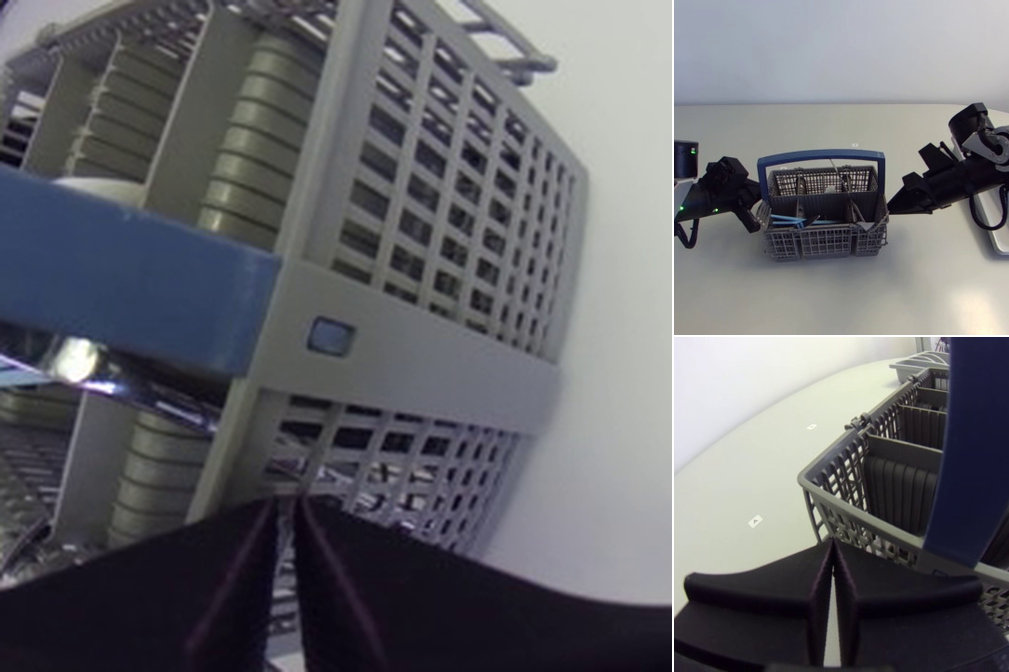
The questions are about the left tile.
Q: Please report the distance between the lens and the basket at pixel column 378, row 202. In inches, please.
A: 4 in
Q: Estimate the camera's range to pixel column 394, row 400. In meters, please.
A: 0.12 m
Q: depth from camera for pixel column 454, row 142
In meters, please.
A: 0.12 m
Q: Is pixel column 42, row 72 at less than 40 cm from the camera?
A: yep
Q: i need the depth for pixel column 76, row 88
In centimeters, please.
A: 19 cm
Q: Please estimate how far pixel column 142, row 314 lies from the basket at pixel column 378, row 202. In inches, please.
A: 2 in
